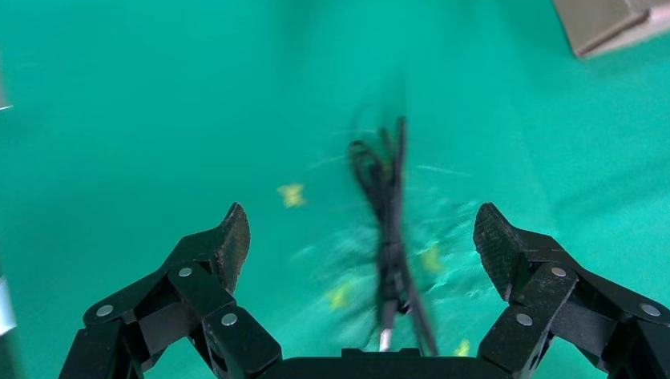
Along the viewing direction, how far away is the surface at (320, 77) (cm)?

~23.6 centimeters.

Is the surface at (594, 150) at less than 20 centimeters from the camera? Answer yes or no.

No.

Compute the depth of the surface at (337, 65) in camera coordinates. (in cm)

~23.9 centimeters.

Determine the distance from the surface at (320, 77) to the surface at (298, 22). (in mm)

~41 millimeters.

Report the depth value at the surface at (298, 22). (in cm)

~23.8 centimeters.

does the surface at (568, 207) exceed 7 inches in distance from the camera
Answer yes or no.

Yes.

